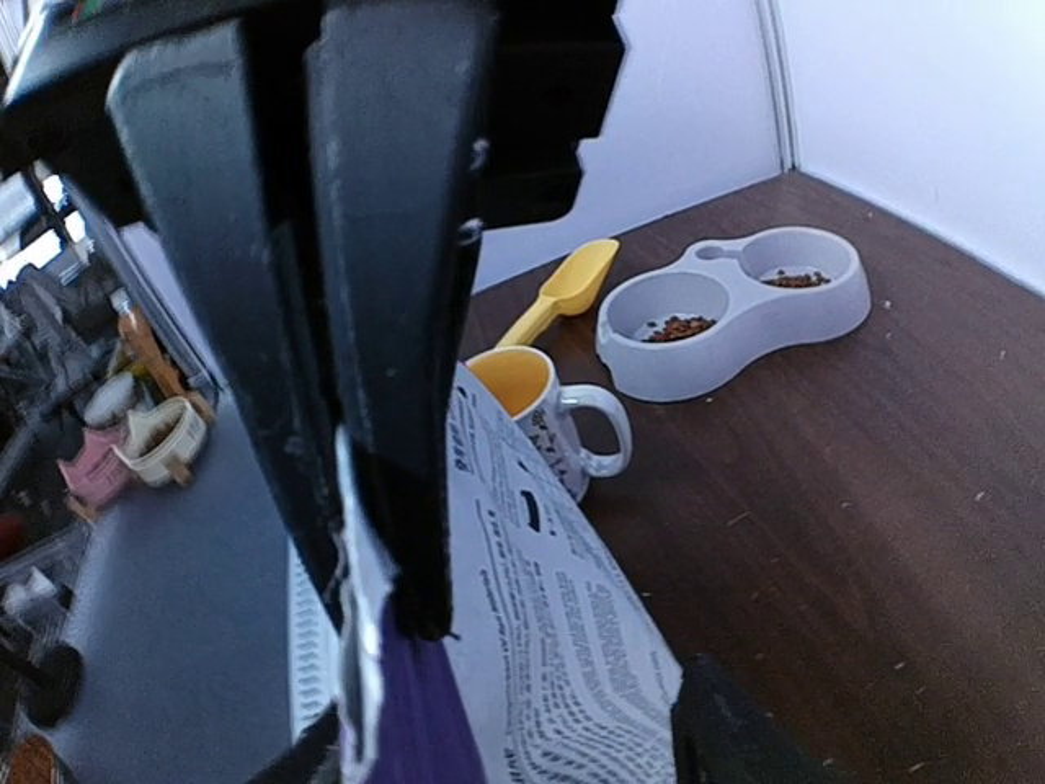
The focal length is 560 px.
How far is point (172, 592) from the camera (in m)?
0.483
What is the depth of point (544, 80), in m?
0.086
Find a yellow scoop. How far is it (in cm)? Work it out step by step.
Pixel: (572, 289)
Opposite edges: (544, 282), (579, 313)
Span in pixels = √((579 − 544)² + (313 − 282)²) = 47 px
Actual span ≈ 5.5 cm
Depth = focal length × actual span / span in pixels = 560 × 5.5 / 47 = 65.5 cm
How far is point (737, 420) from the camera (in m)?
0.454
